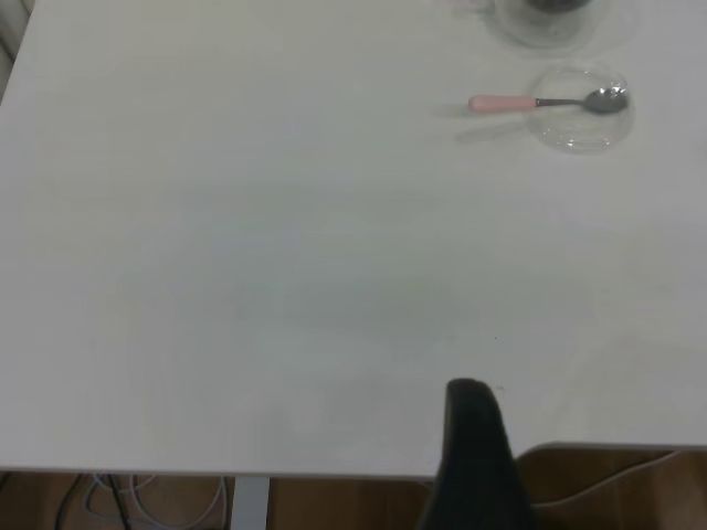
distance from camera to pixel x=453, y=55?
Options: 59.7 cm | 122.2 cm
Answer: 59.7 cm
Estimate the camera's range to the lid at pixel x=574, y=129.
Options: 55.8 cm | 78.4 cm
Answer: 55.8 cm
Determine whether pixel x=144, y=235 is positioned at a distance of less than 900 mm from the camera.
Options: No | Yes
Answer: Yes
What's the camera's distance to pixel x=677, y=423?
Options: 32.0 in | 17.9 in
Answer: 17.9 in
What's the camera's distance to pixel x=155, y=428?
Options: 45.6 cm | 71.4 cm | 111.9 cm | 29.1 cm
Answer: 45.6 cm
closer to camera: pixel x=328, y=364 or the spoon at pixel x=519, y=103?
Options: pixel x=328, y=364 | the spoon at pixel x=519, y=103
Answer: pixel x=328, y=364
